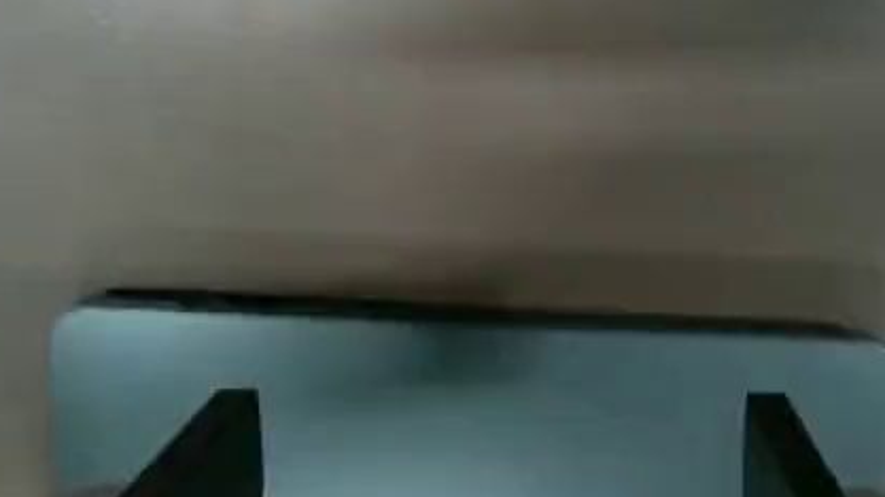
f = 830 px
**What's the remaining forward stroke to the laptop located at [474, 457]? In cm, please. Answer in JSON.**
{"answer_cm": 4.3}

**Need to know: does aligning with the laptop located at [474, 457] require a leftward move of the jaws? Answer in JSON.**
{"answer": true}

